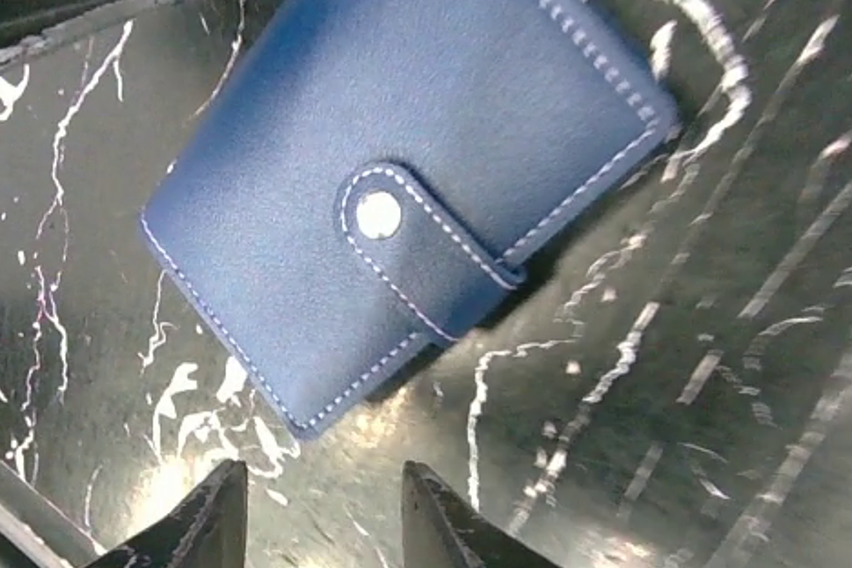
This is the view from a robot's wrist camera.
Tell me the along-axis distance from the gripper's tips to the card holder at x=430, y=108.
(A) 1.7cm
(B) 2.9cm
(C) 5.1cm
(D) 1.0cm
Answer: (C)
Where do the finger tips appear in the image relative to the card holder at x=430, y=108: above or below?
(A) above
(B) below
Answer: (B)
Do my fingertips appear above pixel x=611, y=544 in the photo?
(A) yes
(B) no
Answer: (A)
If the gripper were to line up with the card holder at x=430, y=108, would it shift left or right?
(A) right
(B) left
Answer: (A)
